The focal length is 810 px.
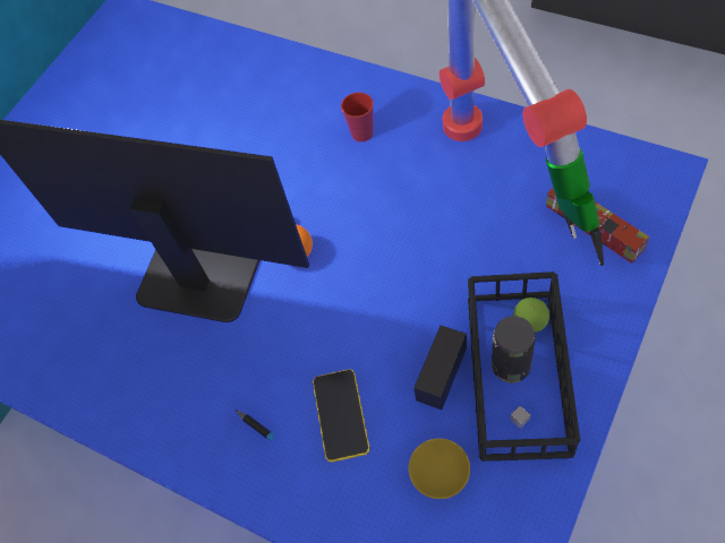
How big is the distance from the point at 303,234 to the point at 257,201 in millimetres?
276

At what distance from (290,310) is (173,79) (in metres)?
0.695

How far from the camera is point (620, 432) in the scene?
2026 millimetres

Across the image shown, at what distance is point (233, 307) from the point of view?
1547mm

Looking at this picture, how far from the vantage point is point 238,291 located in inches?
61.55

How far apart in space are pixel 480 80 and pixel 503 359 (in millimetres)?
566

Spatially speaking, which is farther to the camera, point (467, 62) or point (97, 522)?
point (97, 522)

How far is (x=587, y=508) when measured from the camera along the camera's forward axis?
6.380 ft

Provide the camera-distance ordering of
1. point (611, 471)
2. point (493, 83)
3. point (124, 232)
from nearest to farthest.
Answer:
point (124, 232), point (611, 471), point (493, 83)

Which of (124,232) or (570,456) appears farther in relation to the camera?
(124,232)

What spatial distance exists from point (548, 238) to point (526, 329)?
0.989 feet

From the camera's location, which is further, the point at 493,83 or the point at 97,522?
the point at 493,83

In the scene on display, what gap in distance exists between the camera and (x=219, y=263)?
1.601m

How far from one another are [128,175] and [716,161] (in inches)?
71.04

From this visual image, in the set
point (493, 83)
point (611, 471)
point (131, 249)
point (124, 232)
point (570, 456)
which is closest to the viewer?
point (570, 456)

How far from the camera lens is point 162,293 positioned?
1.581 metres

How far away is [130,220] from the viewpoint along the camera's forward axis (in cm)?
144.7

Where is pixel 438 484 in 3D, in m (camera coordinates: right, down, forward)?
(0.127, 0.354, 1.338)

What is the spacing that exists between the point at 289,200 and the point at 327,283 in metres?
0.219

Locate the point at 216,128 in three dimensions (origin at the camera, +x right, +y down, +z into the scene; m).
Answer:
(-0.324, -0.319, 1.792)

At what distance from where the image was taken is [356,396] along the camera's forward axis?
1428 mm

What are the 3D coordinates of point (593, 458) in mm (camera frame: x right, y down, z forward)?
(381, 310, 1334)

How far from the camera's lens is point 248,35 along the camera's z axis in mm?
1927
